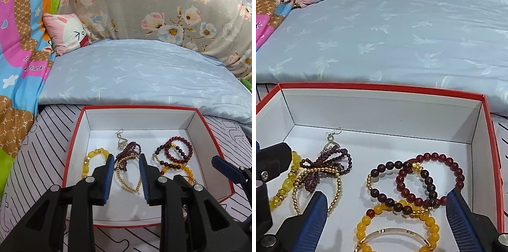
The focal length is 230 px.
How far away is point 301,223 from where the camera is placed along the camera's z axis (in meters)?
0.09

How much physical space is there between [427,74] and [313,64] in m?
0.17

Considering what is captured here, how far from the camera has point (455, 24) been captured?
1.456 feet

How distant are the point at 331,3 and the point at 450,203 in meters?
0.75

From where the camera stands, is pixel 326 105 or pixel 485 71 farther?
pixel 485 71

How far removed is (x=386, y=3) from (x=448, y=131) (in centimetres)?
52.2

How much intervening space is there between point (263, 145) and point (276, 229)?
98 millimetres

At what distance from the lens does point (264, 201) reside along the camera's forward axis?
7.1 cm

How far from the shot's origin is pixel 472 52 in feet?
1.11

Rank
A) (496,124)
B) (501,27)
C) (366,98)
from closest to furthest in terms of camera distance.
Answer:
(366,98)
(496,124)
(501,27)

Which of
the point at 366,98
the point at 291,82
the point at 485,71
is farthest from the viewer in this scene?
the point at 291,82

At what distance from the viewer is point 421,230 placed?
0.17 metres

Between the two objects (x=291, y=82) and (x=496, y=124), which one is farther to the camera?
(x=291, y=82)

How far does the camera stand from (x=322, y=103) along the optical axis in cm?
25.3

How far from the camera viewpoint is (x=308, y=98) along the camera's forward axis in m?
0.25

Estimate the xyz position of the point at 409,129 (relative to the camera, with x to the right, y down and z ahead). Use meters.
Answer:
(0.030, 0.004, 0.247)

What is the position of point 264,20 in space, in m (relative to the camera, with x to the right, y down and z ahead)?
(-0.295, -0.269, 0.478)

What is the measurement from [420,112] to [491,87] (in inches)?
4.15

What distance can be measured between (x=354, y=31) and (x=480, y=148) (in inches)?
13.81

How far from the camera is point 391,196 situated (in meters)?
0.20

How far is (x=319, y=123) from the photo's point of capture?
27.5 centimetres

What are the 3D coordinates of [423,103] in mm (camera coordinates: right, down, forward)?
(40, -22, 222)

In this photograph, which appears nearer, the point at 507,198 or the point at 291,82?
the point at 507,198
